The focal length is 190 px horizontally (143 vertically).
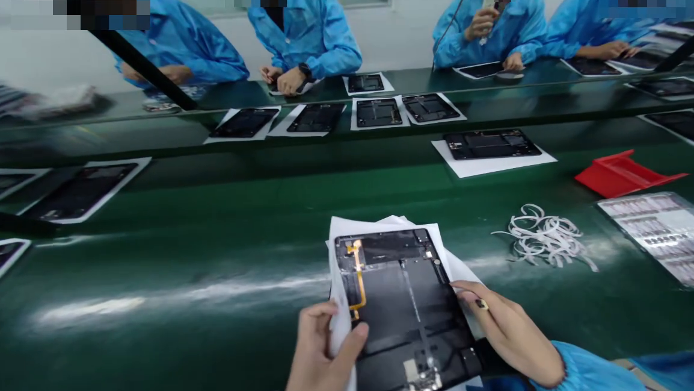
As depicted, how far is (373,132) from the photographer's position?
61.3 cm

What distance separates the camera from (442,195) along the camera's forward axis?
1.266ft

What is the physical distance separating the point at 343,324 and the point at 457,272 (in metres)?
0.196

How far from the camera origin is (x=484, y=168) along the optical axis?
1.341 feet

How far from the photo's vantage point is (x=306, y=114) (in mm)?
761

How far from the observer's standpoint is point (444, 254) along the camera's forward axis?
297 millimetres

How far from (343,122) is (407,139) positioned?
25.1 cm

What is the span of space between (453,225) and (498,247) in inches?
3.76

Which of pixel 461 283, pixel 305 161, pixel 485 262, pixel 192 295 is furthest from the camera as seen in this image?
pixel 305 161

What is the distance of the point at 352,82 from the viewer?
89.7 centimetres

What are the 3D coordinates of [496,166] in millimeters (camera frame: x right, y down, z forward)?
(376, -99, 404)

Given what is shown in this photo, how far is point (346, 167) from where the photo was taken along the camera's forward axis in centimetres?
51.6

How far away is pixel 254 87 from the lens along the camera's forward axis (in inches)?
46.47

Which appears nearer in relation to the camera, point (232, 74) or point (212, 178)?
point (212, 178)

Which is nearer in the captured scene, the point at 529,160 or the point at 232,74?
the point at 529,160

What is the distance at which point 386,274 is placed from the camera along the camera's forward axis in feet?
0.832

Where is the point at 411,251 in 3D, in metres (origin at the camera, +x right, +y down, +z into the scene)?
(0.101, 0.117, 0.277)

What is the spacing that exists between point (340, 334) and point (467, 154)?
547mm

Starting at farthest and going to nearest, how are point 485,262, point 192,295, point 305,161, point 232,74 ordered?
point 232,74 > point 305,161 > point 192,295 > point 485,262

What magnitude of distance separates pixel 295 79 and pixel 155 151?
22.68 inches

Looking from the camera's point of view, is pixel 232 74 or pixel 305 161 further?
pixel 232 74

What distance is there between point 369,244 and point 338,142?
448 millimetres

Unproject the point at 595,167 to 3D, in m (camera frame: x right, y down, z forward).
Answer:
(0.509, -0.080, 0.281)
